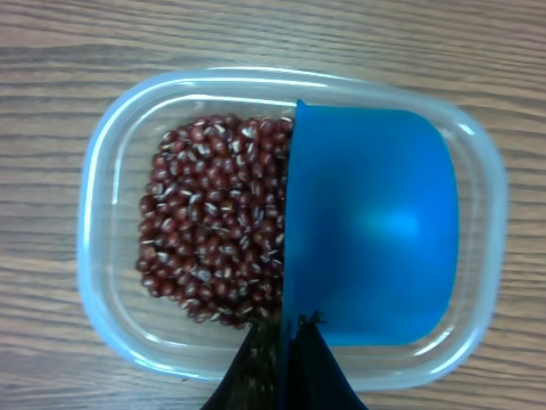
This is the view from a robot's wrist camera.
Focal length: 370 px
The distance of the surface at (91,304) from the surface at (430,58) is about 9.1 inches.
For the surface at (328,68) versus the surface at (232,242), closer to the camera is the surface at (232,242).
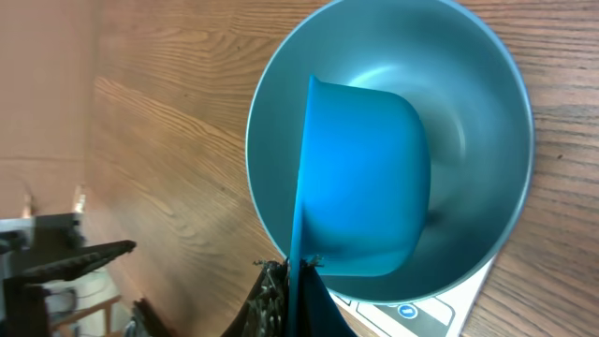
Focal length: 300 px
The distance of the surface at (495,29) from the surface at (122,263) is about 28.6 inches.
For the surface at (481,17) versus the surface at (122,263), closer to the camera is the surface at (481,17).
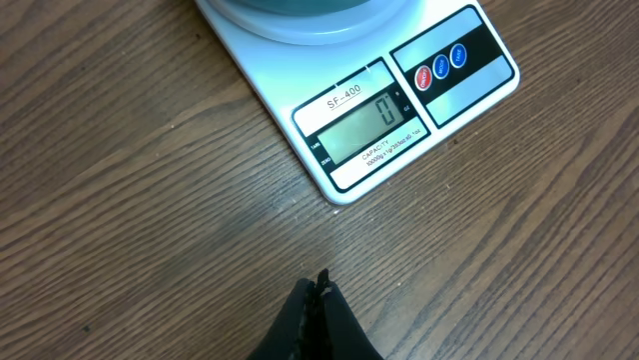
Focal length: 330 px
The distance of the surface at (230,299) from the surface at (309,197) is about 2.9 inches.
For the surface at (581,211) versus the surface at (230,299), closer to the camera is the surface at (230,299).
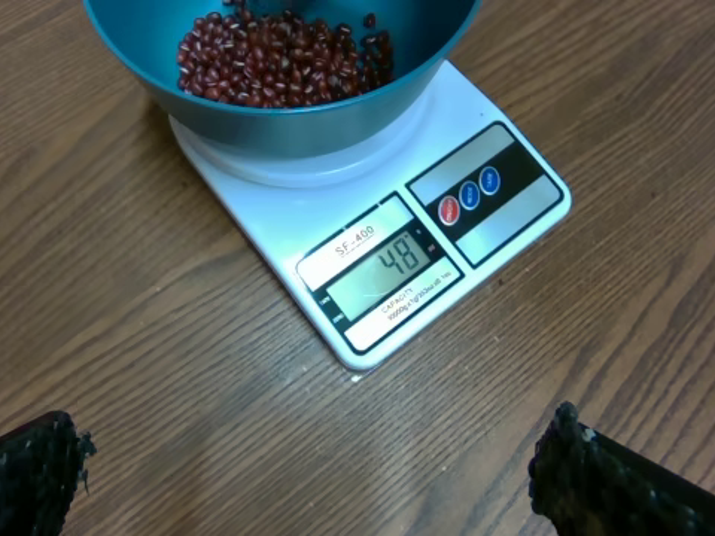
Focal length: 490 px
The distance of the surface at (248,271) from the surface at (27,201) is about 5.3 inches.
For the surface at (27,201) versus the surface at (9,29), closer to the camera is the surface at (27,201).
